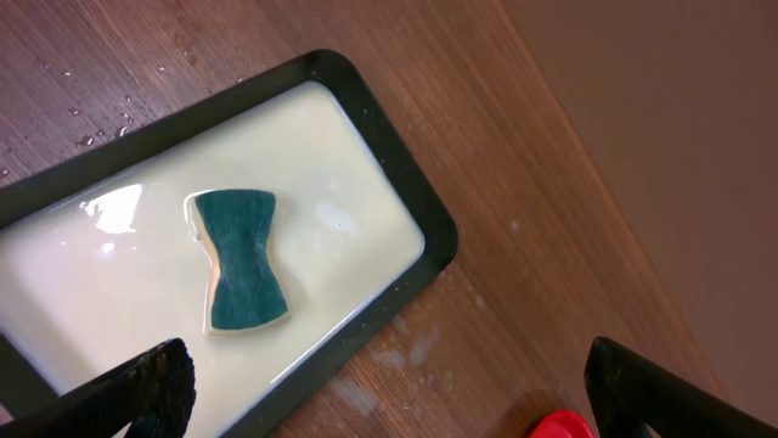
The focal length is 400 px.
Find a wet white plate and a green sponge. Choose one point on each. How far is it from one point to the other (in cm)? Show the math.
Wet white plate: at (106, 265), depth ≈ 23.7 cm
Green sponge: at (247, 303), depth ≈ 24.2 cm
Gap in the image plane ≈ 8.8 cm
Depth gap = 24.2 − 23.7 = 0.5 cm
Distance = √(gap in the image plane² + depth gap²) = √(8.8² + 0.5²) = 8.8 cm
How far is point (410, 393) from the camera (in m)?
0.316
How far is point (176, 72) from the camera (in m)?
0.278
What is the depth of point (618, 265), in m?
0.464
